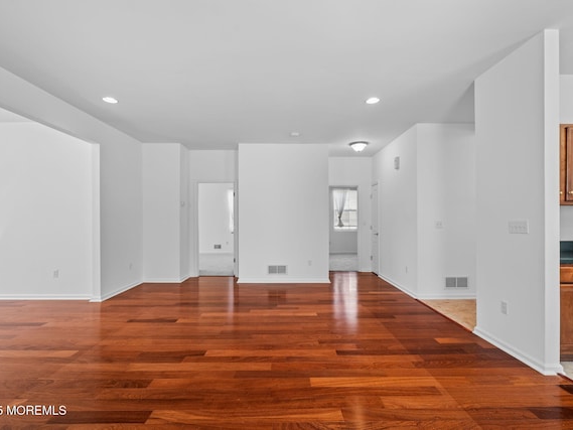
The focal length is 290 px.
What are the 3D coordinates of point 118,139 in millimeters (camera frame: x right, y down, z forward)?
(-3004, -1349, 5238)

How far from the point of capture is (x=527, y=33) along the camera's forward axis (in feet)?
7.93

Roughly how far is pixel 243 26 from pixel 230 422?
2.85 metres

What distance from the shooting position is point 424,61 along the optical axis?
2.85 meters

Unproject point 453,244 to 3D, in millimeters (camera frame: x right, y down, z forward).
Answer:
(2736, 478, 4771)

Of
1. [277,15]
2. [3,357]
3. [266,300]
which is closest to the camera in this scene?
[277,15]

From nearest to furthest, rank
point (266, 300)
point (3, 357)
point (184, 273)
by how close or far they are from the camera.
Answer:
point (3, 357) → point (266, 300) → point (184, 273)

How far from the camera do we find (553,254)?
2379mm

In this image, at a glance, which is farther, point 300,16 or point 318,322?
point 318,322

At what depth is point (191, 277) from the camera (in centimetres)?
662

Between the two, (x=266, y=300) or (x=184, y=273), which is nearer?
(x=266, y=300)

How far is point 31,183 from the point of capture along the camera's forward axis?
4.74m

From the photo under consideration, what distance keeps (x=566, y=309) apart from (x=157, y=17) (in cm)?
417

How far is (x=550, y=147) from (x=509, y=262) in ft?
3.51

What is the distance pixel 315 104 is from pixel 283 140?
6.34 feet

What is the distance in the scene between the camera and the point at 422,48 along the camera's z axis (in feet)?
8.61

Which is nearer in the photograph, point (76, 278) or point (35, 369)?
point (35, 369)

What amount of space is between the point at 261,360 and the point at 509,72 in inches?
140

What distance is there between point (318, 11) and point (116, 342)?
3605mm

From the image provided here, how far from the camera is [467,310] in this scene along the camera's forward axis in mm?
4100

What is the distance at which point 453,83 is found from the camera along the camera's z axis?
131 inches

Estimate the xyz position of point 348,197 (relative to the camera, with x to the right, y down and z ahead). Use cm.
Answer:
(239, -66, 1118)

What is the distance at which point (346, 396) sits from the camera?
6.99ft
